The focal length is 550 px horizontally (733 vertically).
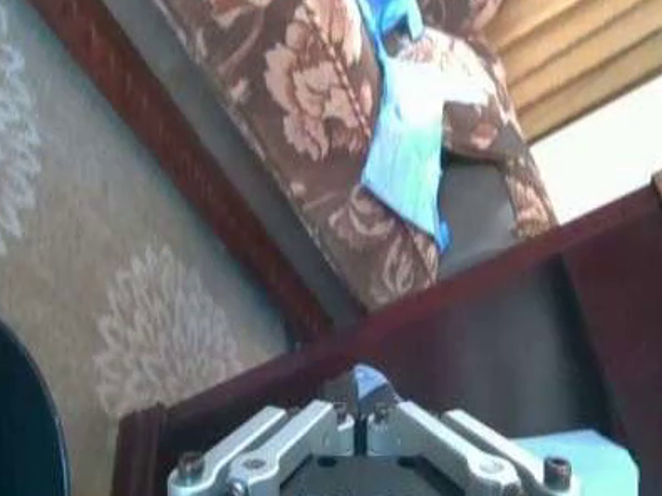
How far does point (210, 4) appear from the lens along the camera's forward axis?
725 mm

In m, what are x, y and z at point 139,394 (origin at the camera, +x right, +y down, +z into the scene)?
(-0.307, 0.176, 0.885)

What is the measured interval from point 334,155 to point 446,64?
570 millimetres

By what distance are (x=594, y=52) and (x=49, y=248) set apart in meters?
2.923

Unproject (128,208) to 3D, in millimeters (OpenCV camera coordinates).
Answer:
(-361, -53, 967)

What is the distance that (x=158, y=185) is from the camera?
1057 mm

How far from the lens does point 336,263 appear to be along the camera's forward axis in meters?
1.068

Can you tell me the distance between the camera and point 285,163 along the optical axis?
900mm

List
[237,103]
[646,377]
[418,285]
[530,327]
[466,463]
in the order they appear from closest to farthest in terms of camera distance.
[466,463]
[646,377]
[530,327]
[237,103]
[418,285]

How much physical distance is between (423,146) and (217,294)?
0.523m

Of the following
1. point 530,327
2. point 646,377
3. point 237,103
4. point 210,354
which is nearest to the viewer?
point 646,377

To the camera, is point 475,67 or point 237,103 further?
point 475,67

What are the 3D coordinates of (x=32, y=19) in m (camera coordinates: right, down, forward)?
(-0.478, -0.275, 0.858)

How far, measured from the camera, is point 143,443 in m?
0.795

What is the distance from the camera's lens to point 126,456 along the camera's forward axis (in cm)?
79.4

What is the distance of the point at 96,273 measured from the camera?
0.860m

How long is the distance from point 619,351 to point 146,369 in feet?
2.287

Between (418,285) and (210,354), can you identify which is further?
(418,285)

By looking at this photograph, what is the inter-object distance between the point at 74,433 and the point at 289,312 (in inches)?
23.38

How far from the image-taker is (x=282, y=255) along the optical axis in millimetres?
1173

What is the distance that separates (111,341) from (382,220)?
0.505 meters

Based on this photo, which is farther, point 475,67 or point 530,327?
point 475,67

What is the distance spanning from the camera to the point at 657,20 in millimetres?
2829
